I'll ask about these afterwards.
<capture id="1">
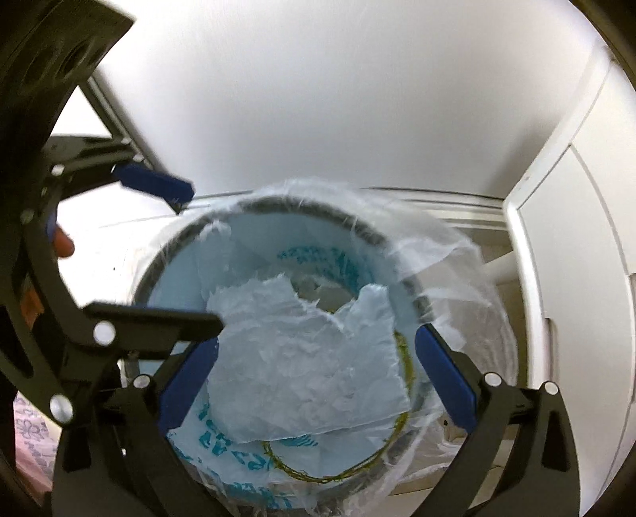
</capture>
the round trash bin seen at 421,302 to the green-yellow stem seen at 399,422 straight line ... 3.7 inches
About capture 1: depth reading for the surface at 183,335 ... 3.2 inches
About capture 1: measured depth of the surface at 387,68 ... 9.0 inches
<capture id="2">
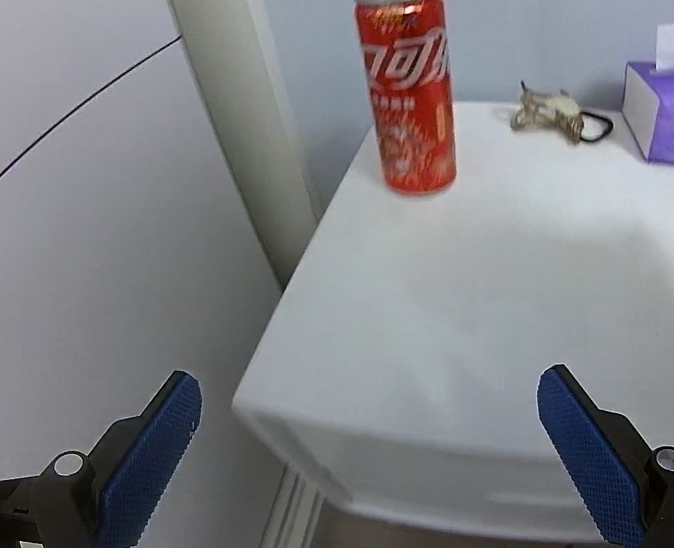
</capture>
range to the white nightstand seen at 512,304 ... 8.4 inches
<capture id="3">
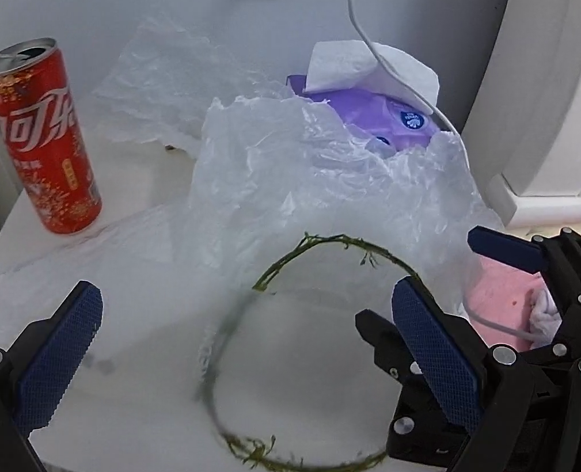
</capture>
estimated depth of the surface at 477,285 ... 12.2 inches
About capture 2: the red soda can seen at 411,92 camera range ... 9.5 inches
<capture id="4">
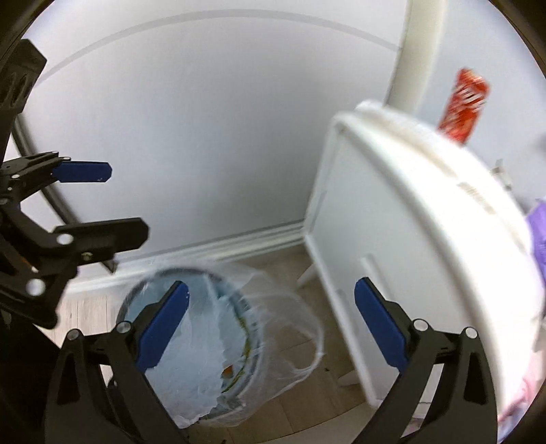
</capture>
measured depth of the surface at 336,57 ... 11.5 inches
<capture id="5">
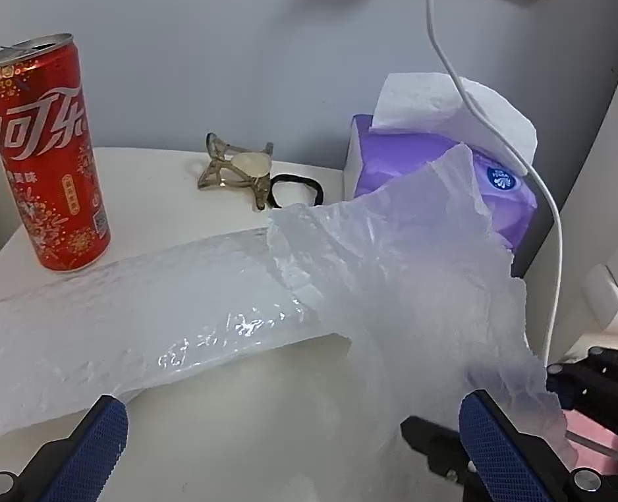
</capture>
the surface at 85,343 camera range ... 6.7 inches
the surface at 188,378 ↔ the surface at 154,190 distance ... 7.1 inches
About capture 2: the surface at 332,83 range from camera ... 17.3 inches
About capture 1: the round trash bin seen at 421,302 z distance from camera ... 6.8 inches
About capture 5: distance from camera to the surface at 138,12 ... 11.3 inches
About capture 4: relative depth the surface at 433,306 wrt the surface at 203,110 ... -7.4 inches
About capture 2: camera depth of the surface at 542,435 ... 6.2 inches
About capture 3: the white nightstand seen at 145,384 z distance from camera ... 7.4 inches
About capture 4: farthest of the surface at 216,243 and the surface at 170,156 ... the surface at 216,243
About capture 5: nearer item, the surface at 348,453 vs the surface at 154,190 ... the surface at 348,453
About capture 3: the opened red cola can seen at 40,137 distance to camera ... 6.9 inches
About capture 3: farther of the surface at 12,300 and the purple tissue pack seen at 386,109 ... the purple tissue pack seen at 386,109
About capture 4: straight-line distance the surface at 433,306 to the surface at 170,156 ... 18.8 inches
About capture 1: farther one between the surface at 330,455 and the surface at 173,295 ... the surface at 173,295
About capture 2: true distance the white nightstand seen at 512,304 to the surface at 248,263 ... 13.9 inches
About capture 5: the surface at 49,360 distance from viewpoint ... 6.3 inches
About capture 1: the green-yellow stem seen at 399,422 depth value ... 5.6 inches
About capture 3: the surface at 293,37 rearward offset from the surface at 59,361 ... 9.7 inches
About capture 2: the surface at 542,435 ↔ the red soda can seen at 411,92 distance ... 8.0 inches
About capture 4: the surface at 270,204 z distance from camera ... 22.9 inches
